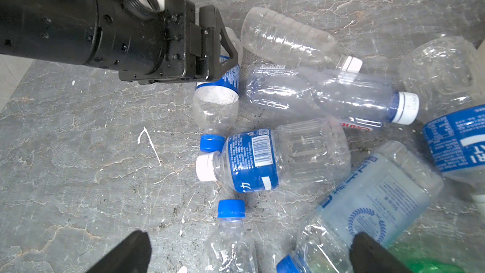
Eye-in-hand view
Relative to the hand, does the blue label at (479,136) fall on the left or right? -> right
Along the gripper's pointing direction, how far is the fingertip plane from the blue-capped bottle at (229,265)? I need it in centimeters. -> 5.6
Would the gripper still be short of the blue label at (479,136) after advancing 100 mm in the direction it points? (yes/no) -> No.
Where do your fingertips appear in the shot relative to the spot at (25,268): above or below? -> Above.
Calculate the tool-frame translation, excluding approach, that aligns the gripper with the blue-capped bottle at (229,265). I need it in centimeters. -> 1.8 to the left / 11.1 down
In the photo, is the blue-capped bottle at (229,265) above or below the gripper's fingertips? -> Below.
